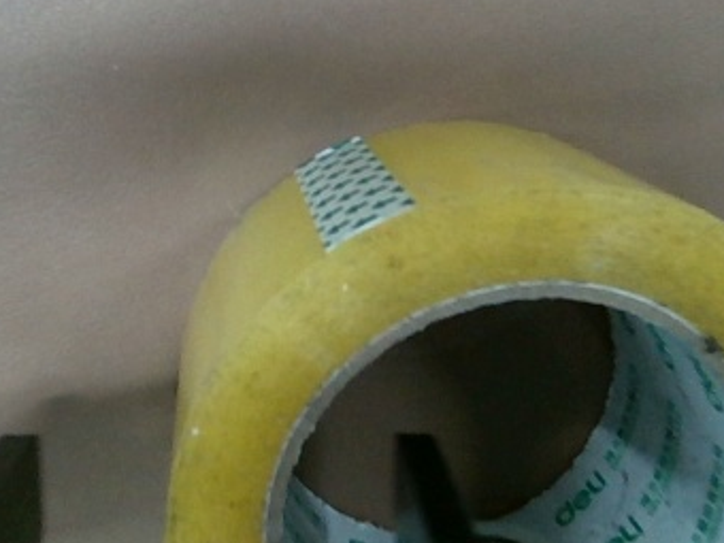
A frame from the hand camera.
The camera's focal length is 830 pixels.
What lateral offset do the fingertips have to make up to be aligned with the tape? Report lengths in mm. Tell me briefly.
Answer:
30 millimeters to the right or so.
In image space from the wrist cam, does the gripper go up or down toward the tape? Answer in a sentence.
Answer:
The answer is up.
